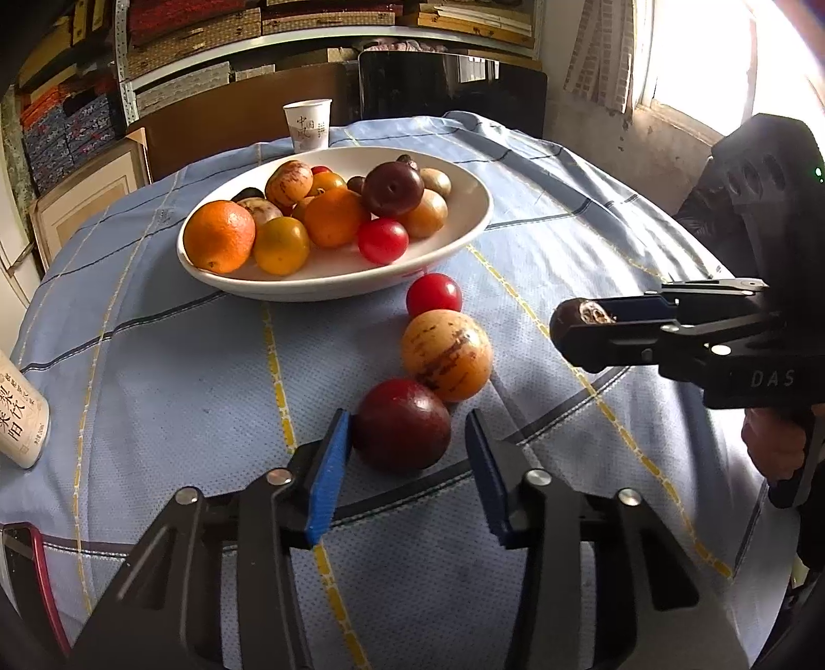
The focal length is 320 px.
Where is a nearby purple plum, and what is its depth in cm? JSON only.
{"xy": [401, 425], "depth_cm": 11.1}
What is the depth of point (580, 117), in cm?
111.6
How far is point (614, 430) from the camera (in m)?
0.140
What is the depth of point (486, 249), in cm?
24.0
